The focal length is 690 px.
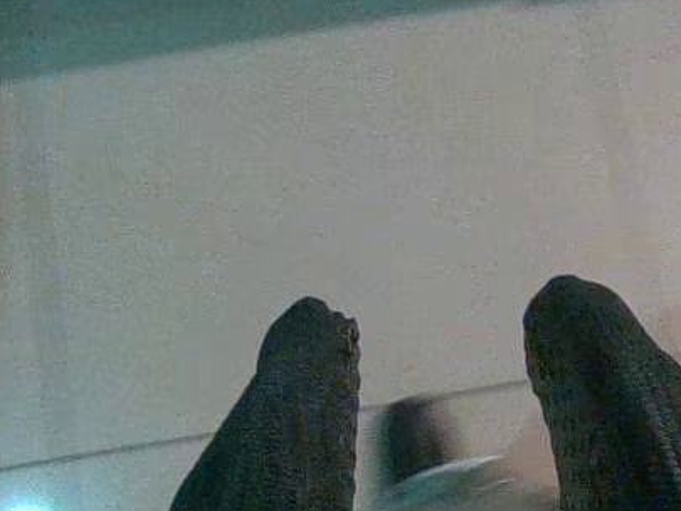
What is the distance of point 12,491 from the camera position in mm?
612

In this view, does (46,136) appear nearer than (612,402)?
No

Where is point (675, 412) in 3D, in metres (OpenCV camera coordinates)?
(0.034, 0.016, 0.065)

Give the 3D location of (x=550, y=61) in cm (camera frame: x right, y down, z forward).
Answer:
(20.9, -19.3, 66.4)

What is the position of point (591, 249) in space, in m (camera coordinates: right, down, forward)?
(0.239, -0.005, 0.628)

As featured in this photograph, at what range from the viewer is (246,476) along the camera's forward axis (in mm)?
65

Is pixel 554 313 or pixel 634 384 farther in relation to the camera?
pixel 554 313

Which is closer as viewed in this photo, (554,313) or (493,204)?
(554,313)

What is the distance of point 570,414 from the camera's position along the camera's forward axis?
78mm

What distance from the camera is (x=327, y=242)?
648 mm

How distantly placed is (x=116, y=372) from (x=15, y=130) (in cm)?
26.5

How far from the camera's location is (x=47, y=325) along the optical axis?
0.664 metres

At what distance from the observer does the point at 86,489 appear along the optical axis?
60.7 cm

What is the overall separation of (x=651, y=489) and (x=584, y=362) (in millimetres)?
19

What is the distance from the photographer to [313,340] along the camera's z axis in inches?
3.41

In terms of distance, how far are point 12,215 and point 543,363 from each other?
0.684 meters

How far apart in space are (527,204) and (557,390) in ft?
1.908

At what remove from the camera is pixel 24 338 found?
66.3 cm

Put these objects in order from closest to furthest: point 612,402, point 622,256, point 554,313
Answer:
1. point 612,402
2. point 554,313
3. point 622,256

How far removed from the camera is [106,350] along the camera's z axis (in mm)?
649

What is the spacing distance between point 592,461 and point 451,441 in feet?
1.764

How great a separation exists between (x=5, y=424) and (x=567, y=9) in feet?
2.210

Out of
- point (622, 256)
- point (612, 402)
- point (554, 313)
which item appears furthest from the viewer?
point (622, 256)
